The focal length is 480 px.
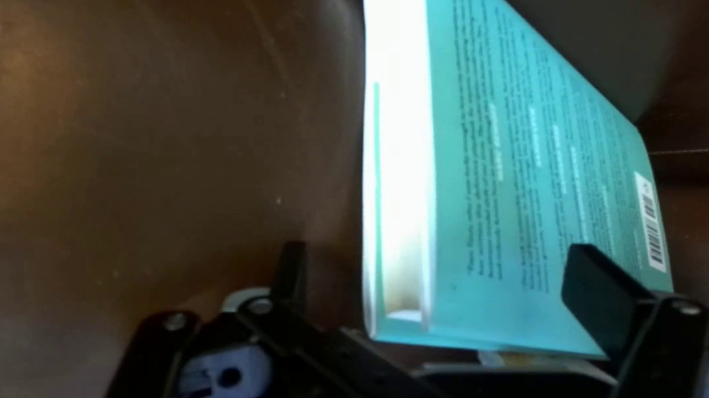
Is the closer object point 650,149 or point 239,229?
point 239,229

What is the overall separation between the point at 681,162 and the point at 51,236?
43.5cm

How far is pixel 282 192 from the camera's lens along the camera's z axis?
14.9cm

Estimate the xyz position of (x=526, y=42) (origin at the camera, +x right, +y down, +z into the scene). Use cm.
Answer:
(7.7, -7.0, 21.8)

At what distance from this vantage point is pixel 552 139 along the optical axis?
214mm

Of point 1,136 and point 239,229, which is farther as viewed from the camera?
point 239,229

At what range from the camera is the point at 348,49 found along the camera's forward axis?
0.563 feet

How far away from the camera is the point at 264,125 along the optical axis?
146 millimetres

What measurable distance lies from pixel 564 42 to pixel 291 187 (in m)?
0.187

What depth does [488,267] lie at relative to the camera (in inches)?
6.13

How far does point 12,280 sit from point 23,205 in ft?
0.057

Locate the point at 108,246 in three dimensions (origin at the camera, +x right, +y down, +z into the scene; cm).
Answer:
(-6.2, 1.2, 11.9)

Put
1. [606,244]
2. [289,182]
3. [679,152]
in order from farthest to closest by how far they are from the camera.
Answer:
1. [679,152]
2. [606,244]
3. [289,182]

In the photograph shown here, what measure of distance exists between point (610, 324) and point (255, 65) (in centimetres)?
12.6

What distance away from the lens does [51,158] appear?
112 mm

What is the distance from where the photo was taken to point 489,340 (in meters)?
0.150

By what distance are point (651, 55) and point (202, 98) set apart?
239 mm

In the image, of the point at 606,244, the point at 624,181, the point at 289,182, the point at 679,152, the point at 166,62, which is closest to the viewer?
the point at 166,62

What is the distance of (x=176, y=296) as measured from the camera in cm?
12.9

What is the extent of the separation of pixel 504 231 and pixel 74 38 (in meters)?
0.140

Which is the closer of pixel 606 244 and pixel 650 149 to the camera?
pixel 606 244

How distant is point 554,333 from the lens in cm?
17.7

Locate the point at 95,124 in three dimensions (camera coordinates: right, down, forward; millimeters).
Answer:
(-65, -18, 118)
